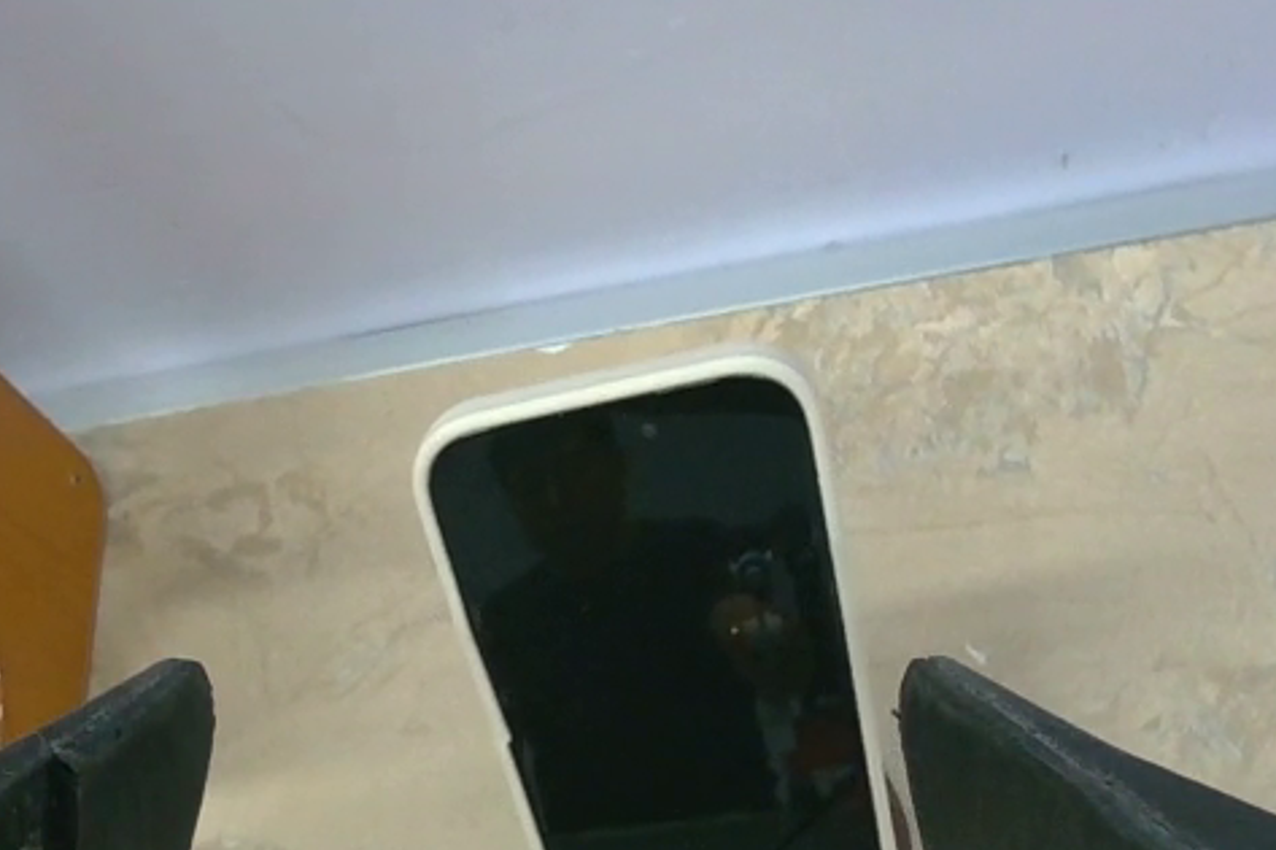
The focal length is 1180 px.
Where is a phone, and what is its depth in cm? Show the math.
Location: (627, 514)
Edges: (498, 730), (858, 658)
Size in the image = sqrt((858 - 498)^2 + (730 - 658)^2) = 367 px
Real size ≈ 7.2 cm
Distance = focal length * real size / size in the image = 1180 * 7.2 / 367 = 23.1 cm
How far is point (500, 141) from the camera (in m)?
0.386
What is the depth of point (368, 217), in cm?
41.1
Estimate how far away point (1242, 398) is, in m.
0.370
